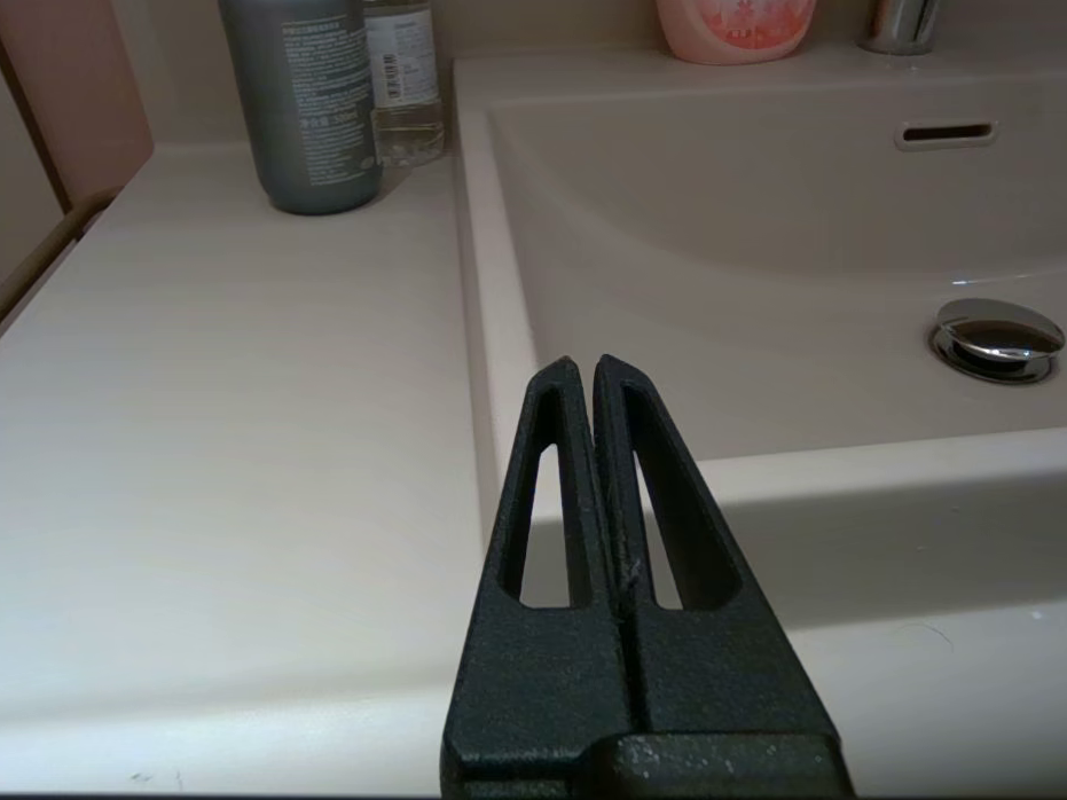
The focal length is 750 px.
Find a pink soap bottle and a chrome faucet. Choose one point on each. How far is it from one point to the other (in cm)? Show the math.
Pink soap bottle: at (730, 29), depth ≈ 46.3 cm
Chrome faucet: at (888, 34), depth ≈ 48.6 cm
Offset in the image plane ≈ 11.2 cm
Depth offset = 48.6 - 46.3 = 2.3 cm
Total distance = √(offset in the image plane² + depth offset²) = √(11.2² + 2.3²) = 11.4 cm
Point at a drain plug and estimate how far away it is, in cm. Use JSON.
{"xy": [995, 338], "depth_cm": 41.8}
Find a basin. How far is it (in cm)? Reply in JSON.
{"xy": [735, 220], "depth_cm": 46.9}
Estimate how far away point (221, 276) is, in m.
0.383
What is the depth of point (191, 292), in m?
0.371
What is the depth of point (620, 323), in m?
0.408
